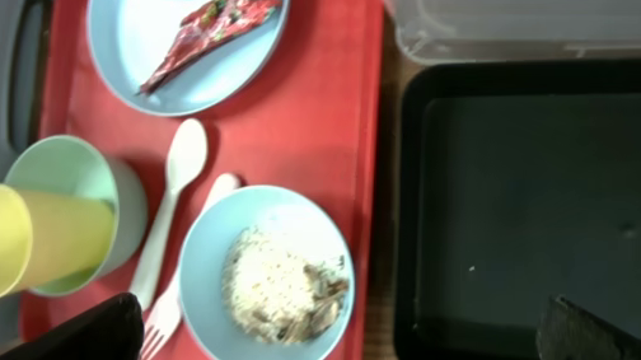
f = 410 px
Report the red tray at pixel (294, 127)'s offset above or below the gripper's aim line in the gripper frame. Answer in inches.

Down 1.3 inches

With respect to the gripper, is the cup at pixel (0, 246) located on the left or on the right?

Left

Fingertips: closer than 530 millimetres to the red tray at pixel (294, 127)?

Yep

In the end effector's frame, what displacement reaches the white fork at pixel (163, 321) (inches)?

Left 5.4 inches; down 6.7 inches; forward 6.4 inches

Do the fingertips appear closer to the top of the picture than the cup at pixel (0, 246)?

Nope

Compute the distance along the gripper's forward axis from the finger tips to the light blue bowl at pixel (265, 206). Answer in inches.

7.0 inches

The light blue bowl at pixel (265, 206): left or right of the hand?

Left

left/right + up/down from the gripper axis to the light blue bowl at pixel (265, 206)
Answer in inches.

Left 2.1 inches; down 3.0 inches

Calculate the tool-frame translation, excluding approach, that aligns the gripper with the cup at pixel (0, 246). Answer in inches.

Left 9.4 inches; down 3.9 inches

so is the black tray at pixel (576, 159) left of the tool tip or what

Nope

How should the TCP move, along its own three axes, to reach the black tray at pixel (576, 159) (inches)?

Right 5.7 inches; down 1.2 inches; forward 6.3 inches

